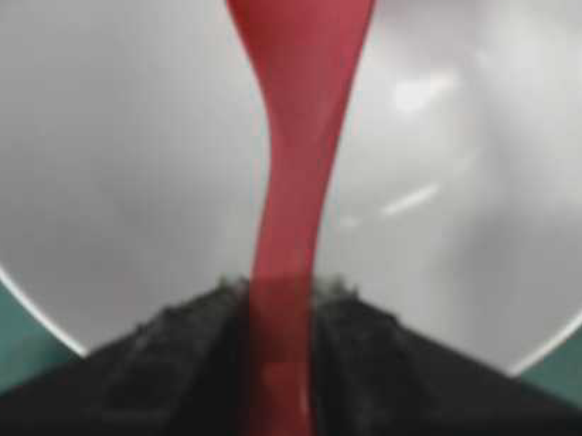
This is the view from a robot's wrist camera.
1. I want to know how far the spot at pixel (292,180) is from the camera.
16.0 cm
2. Range to the spot at pixel (162,170)?
22.5 cm
3. Where along the depth axis is the spot at pixel (473,0), counting from the camera?
20.4 cm
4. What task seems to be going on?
handling a red utensil-like object
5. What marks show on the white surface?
bright shiny reflections
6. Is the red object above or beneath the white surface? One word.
above
